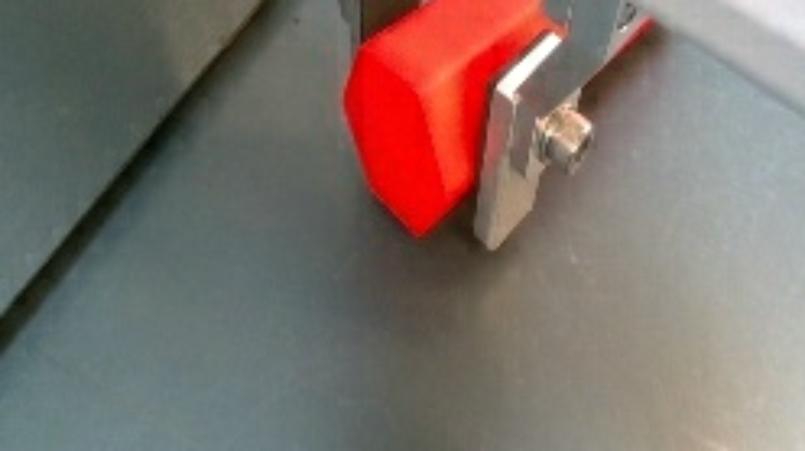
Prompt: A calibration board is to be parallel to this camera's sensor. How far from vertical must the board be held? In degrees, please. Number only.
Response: 48

